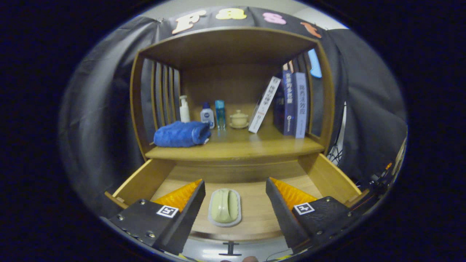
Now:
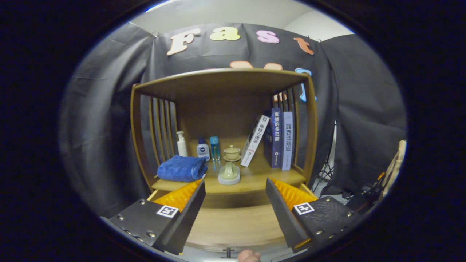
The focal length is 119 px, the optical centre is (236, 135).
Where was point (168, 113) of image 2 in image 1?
[172, 79]
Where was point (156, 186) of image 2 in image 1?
[151, 154]
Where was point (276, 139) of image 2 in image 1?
[289, 101]
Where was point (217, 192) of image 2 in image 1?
[220, 157]
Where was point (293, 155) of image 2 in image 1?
[307, 122]
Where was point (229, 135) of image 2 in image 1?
[236, 101]
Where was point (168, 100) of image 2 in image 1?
[172, 67]
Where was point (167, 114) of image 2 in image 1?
[171, 80]
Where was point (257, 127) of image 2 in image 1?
[267, 89]
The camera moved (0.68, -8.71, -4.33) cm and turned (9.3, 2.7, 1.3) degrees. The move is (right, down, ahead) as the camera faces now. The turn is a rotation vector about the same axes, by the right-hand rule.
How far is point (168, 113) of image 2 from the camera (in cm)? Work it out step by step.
Match in image 1: (172, 79)
Lens distortion: too large to triangulate
Depth ≈ 48.8 cm
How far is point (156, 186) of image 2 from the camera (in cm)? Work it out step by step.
Match in image 1: (151, 154)
Lens distortion: too large to triangulate
Depth ≈ 30.9 cm
